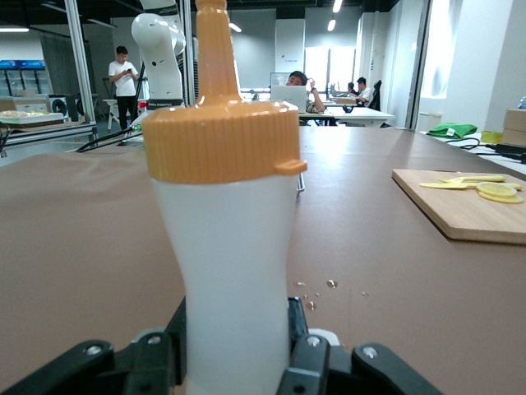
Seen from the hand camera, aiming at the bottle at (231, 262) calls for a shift up.
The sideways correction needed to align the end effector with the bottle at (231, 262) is 0.1 cm left.
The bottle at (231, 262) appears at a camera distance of 10.6 cm.
